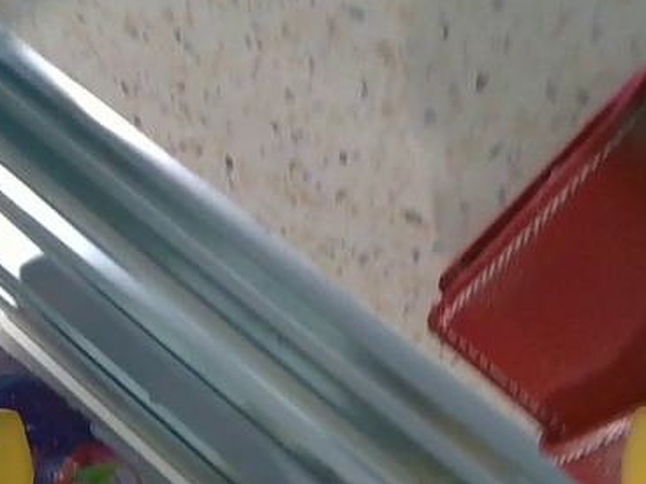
I'd like the distance from the camera to point [271, 166].
A. 18.4cm B. 10.3cm C. 33.0cm
Answer: A. 18.4cm
Is point [271, 379] at less than 11cm from the camera?
A. Yes B. No
Answer: B. No
what is distance of point [416, 175] to the camera
A. 62.7cm B. 121.7cm C. 16.7cm D. 32.3cm
Answer: C. 16.7cm
Out of point [27, 176] and point [599, 312], which one is the farther away?
A. point [599, 312] B. point [27, 176]
Answer: B. point [27, 176]
Is point [317, 245] further away from the camera than point [544, 222]?
A. No B. Yes
Answer: B. Yes
how far point [317, 245] from point [271, 166]
A. 1.2cm B. 0.6cm C. 2.5cm
Answer: C. 2.5cm
